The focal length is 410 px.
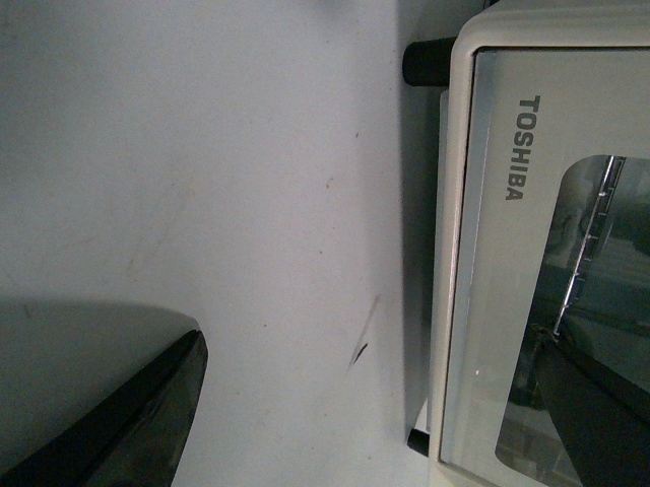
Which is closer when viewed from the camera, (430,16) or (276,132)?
(276,132)

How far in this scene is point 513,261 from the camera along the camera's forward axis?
173mm

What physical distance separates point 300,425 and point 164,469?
86 mm

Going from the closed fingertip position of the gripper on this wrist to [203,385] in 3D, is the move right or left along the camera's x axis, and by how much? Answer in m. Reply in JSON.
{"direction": "left", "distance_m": 0.041}

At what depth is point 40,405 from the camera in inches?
2.84

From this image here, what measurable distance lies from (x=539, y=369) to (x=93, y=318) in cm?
10.0

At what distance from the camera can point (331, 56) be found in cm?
12.1

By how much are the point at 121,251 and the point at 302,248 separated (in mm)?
63

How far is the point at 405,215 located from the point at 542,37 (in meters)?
0.10

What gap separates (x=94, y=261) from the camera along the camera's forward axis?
7.4 cm

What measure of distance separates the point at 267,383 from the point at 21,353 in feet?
0.26

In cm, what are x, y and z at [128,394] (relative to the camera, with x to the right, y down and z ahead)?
(-3.7, 2.7, 7.6)

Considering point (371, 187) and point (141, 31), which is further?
point (371, 187)

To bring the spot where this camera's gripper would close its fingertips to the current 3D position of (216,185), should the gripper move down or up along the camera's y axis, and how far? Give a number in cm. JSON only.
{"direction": "up", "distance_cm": 3.6}

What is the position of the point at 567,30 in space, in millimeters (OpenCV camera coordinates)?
(72, -65, 119)

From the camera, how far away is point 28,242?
0.212ft

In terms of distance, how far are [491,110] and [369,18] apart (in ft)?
0.17

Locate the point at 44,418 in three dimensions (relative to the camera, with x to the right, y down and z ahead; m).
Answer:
(-0.051, 0.031, 0.073)

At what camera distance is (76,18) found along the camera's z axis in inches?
2.44

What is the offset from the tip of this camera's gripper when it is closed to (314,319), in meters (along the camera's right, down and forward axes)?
(-0.013, 0.005, 0.050)

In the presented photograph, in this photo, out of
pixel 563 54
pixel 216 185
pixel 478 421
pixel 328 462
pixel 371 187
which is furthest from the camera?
pixel 478 421

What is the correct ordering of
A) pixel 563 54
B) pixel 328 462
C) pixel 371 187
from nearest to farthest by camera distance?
pixel 563 54, pixel 371 187, pixel 328 462

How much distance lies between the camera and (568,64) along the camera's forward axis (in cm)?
12.3

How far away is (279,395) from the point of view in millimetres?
142

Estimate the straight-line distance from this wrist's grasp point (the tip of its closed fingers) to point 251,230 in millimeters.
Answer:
39

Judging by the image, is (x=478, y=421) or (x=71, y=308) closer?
(x=71, y=308)

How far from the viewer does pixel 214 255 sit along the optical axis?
0.10 metres
